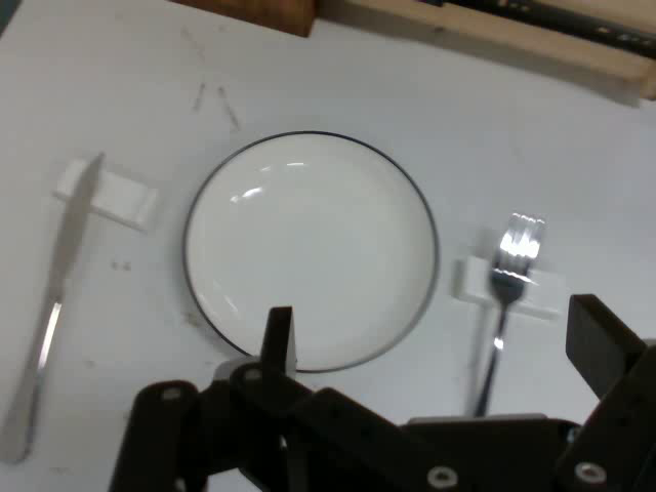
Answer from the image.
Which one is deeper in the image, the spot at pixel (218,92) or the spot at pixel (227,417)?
The spot at pixel (218,92)
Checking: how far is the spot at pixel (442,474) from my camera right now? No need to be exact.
94 millimetres
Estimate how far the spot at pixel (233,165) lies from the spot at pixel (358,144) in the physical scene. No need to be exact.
96 millimetres
